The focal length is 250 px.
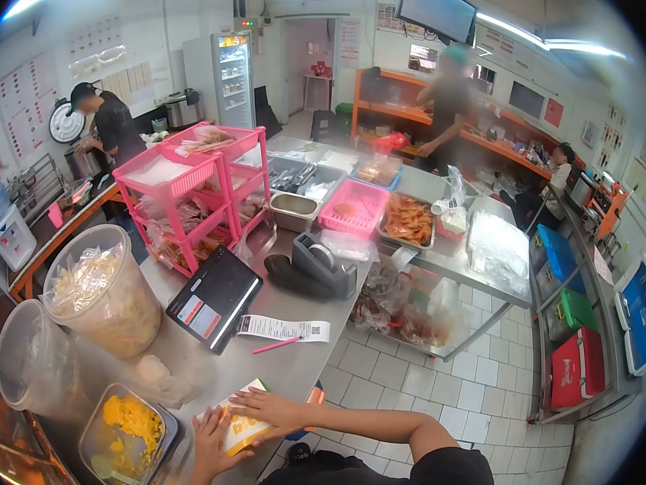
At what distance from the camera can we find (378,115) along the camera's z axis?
8.763 feet

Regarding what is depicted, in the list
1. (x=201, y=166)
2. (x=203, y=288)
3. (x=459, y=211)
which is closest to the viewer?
(x=201, y=166)

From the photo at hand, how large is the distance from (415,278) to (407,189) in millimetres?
579

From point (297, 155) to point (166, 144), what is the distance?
0.638 m

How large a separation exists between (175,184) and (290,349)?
0.456 m

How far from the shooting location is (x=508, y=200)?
2032 millimetres

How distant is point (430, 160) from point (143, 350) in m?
2.251

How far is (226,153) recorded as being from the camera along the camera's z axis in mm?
550

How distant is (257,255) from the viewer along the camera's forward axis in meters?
0.758

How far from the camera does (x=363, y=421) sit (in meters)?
0.340

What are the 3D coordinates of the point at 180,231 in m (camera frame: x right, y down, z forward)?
(-0.318, -0.028, 0.494)

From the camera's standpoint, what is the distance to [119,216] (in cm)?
137.5

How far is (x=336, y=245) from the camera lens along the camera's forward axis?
774mm

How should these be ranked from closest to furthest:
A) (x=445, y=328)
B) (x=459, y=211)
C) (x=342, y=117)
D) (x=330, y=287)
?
(x=330, y=287), (x=459, y=211), (x=445, y=328), (x=342, y=117)

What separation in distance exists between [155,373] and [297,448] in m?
0.867

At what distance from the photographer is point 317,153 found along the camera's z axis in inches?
48.92

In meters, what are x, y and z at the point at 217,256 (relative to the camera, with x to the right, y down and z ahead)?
(-0.281, 0.037, 0.624)

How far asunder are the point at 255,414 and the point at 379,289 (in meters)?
1.040

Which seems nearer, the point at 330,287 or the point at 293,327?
the point at 293,327

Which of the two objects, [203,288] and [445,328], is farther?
[445,328]

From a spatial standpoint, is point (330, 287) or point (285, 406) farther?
point (330, 287)

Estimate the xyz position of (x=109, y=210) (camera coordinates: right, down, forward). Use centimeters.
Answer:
(-165.3, -26.9, 139.4)

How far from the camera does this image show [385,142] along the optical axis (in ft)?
7.067
